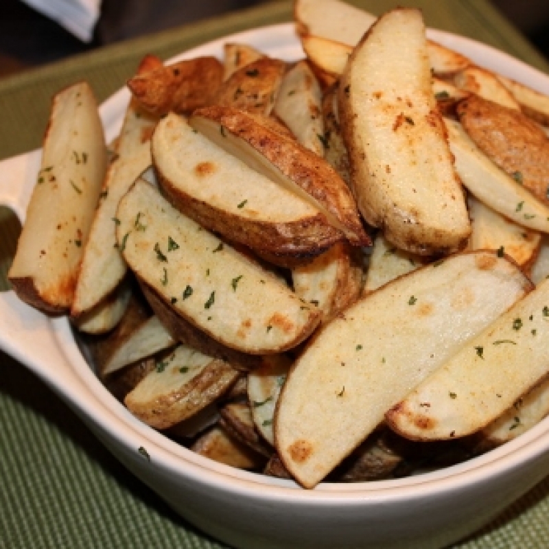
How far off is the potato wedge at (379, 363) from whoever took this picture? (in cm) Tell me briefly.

I'd estimate 40.4 centimeters.

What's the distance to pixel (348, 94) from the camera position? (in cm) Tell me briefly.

That's 43.1 centimeters.

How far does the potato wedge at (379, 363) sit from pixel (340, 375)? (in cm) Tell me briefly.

Roughly 1.2 centimeters.

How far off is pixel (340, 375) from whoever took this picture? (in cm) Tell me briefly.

Close to 40.5 centimeters.

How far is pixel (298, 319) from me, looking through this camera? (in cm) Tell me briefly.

About 40.2 centimeters.

